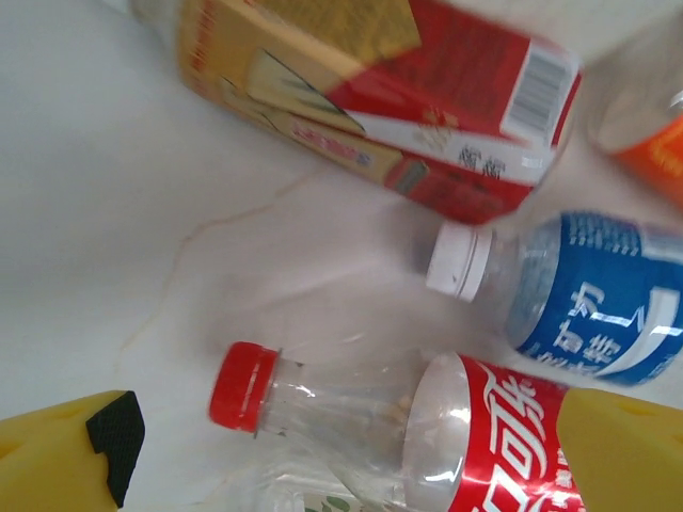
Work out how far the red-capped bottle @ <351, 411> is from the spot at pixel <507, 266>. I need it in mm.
81 mm
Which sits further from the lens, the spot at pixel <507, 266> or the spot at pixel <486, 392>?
the spot at pixel <507, 266>
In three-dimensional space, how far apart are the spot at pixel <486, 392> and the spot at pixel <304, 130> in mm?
111 mm
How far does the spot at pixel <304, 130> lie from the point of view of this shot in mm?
155 mm
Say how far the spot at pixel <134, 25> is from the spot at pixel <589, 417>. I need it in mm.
229 mm
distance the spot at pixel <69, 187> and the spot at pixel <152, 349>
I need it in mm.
80 mm
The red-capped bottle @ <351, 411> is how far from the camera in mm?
149 mm
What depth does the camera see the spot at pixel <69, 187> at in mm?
182 mm
